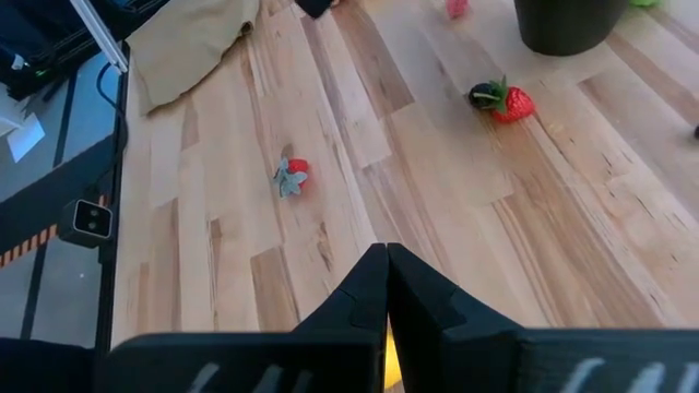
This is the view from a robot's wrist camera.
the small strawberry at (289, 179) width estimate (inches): 1.2
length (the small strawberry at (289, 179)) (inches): 1.7
